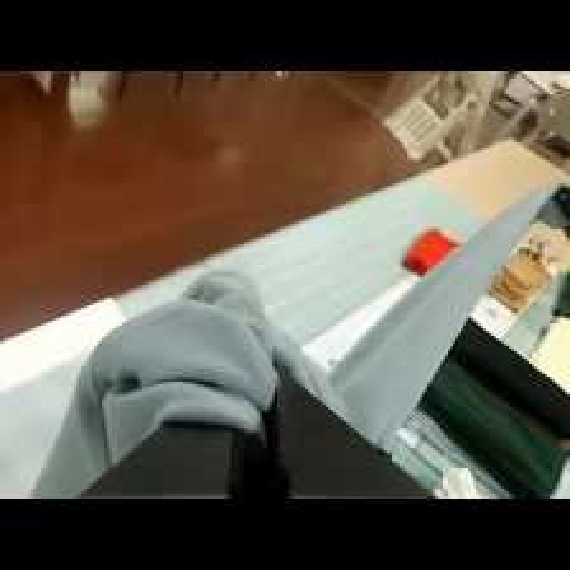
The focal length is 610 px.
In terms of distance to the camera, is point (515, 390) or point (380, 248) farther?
point (380, 248)

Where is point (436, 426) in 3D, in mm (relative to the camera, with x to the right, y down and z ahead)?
(305, 234, 1089)

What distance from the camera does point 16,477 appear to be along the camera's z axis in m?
0.760

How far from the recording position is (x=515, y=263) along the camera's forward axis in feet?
6.041

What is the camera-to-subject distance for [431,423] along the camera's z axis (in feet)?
3.573

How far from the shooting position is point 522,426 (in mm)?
1152

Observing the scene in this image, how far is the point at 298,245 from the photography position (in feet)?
4.851

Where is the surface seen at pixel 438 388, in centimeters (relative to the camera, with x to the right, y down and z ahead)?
(32.1, 17.2, 113.0)

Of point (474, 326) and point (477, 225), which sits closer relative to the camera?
point (474, 326)

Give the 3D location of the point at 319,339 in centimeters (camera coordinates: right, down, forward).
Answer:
(10.8, 8.9, 121.8)

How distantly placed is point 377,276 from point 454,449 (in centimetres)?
54.8

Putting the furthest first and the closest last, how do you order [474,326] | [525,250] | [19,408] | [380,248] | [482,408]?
[525,250], [380,248], [474,326], [482,408], [19,408]

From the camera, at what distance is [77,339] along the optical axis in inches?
37.94

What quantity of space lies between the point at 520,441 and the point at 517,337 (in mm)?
510

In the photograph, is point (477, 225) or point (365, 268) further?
point (477, 225)

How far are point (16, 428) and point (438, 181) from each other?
179.1cm

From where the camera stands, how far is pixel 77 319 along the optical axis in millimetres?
997

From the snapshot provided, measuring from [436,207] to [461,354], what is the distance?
2.756 ft

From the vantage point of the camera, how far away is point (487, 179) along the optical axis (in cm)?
245.4

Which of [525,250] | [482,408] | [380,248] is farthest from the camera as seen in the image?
[525,250]

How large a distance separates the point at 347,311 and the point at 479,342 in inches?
11.63

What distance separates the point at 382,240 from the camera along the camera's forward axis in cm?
167.6

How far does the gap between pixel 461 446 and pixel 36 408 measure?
71.0 cm
